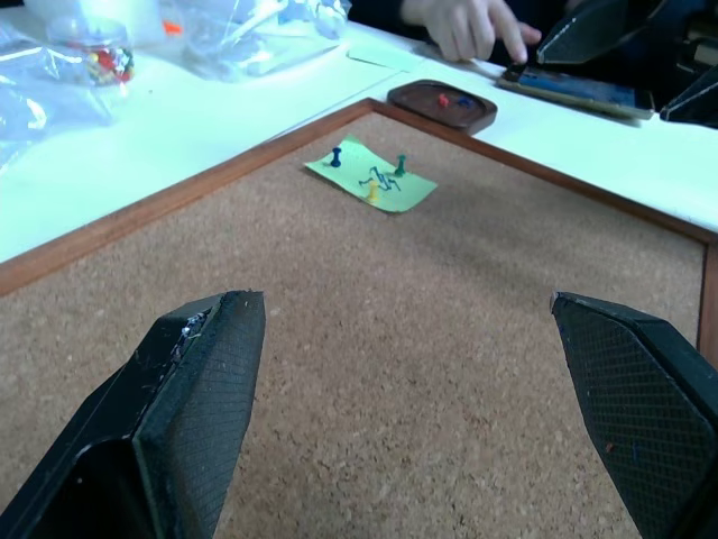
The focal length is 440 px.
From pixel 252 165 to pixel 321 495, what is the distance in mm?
210

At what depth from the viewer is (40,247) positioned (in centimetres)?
20.3

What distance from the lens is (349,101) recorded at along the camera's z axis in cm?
40.6

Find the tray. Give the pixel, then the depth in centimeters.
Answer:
(442, 104), 40.1 centimeters

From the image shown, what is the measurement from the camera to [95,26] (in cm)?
38.9

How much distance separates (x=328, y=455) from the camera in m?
0.15

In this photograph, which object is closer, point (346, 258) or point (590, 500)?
point (590, 500)

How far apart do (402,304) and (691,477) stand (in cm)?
15.3

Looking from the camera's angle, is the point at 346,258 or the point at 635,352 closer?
the point at 635,352

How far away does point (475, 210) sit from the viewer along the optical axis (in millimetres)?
281

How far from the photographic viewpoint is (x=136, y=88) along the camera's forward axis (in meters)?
0.38

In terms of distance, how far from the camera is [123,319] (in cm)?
18.5

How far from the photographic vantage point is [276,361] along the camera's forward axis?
179 mm

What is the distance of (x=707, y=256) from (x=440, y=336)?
7.75 inches

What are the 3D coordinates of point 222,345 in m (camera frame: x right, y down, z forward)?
(-0.023, 0.012, 0.075)

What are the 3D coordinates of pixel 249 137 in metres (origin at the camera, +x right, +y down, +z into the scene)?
(-0.082, -0.101, 0.332)

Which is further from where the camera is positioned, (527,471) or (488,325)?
(488,325)

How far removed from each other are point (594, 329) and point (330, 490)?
3.91 inches
